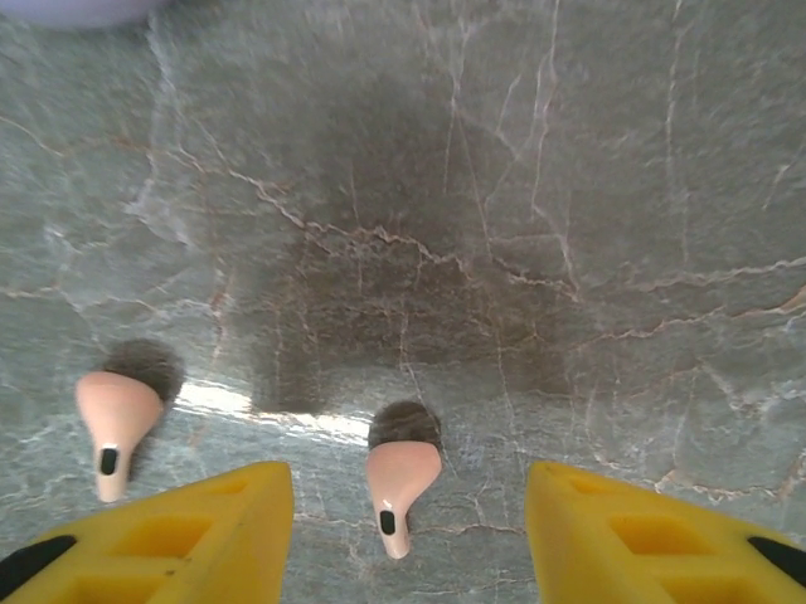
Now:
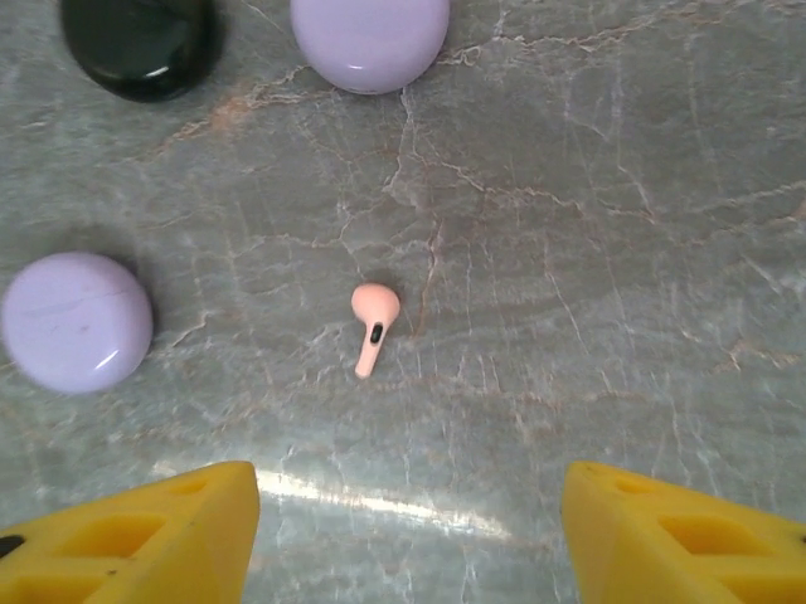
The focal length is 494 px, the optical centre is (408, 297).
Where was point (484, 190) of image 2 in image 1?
[304, 226]
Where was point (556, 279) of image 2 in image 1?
[416, 374]
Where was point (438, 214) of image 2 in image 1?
[226, 259]
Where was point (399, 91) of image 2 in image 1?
[144, 22]
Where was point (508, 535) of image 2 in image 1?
out of view
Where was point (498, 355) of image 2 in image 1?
[324, 471]
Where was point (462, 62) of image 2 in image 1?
out of view
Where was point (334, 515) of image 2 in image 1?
out of view
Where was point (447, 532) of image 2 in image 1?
out of view
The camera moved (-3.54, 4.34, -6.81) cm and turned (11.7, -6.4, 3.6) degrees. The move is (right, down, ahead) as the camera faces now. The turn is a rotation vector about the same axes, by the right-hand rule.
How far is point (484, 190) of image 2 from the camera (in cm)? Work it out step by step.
In image 1: (304, 226)
Lens distortion: small
With the camera's turn undone = (304, 226) rotated by (-11.7, 6.4, -3.6) degrees = (360, 333)
Parallax in y = 333 - 190 = 143 px
Pixels from centre = 333 - 297 = 36 px
Depth = (focal length * move down - pixels from centre * move ahead) / parallax = (494 * 4.34 - 36 * (-6.81)) / 143 = (2143.96 - (-245.16)) / 143 = 2389.12 / 143 = 16.7 cm
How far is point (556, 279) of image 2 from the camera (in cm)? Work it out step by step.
In image 1: (416, 374)
Lens distortion: small
With the camera's turn undone = (416, 374) rotated by (-11.7, 6.4, -3.6) degrees = (482, 481)
Parallax in y = 481 - 279 = 202 px
Pixels from centre = 481 - 297 = 184 px
Depth = (focal length * move down - pixels from centre * move ahead) / parallax = (494 * 4.34 - 184 * (-6.81)) / 202 = (2143.96 - (-1253.04)) / 202 = 3397 / 202 = 16.8 cm
